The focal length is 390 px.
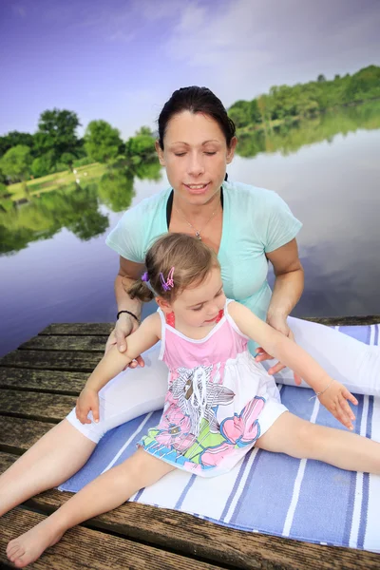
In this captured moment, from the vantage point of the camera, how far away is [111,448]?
1.90 metres

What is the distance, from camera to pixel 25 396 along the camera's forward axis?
8.50 ft

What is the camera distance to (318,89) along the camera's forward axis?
969 inches

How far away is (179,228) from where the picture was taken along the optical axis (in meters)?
1.99

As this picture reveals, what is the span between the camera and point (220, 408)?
5.33 ft

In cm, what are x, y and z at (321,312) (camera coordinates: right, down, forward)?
(140, 29, 420)

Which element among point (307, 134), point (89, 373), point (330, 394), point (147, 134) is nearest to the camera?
point (330, 394)

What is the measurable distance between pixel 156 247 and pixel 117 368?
1.96 ft

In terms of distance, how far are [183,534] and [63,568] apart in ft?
1.43

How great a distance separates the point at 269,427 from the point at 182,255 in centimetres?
78

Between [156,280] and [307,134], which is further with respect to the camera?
[307,134]

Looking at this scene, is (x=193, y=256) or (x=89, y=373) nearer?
(x=193, y=256)

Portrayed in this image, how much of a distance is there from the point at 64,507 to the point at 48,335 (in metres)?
2.21

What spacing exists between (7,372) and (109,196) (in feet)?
37.5

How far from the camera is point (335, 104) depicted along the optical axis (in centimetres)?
2414

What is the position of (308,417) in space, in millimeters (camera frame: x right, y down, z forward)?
(544, 610, 1812)

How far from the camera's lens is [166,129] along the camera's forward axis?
1.78 meters

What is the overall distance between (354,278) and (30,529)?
4.14 metres

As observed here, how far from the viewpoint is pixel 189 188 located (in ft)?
5.73

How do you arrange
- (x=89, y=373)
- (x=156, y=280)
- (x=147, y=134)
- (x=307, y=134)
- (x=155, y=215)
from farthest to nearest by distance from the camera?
(x=147, y=134) → (x=307, y=134) → (x=89, y=373) → (x=155, y=215) → (x=156, y=280)

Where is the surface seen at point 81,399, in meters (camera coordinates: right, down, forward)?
(-0.50, 0.53, 1.83)

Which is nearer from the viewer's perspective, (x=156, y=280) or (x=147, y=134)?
(x=156, y=280)

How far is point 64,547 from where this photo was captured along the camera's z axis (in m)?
1.46
